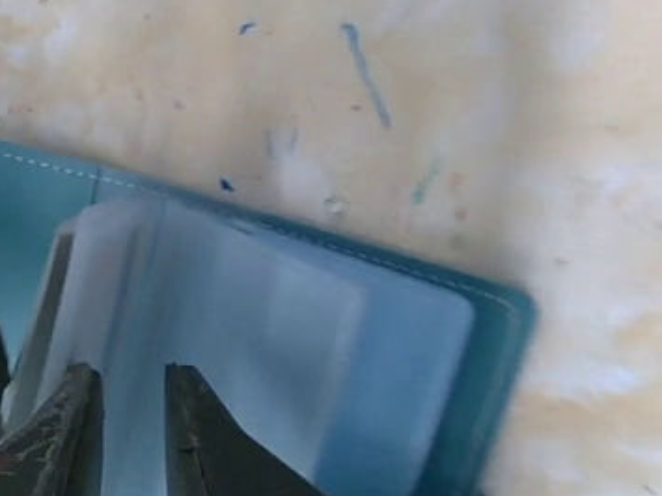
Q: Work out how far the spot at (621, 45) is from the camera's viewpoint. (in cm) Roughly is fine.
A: 16 cm
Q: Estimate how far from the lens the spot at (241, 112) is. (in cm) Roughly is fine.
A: 18 cm
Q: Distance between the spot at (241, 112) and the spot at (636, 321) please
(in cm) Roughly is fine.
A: 9 cm
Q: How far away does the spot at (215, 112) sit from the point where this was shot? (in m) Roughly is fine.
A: 0.18 m
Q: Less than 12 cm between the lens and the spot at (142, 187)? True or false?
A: False
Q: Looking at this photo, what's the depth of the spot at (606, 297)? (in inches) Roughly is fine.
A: 6 in
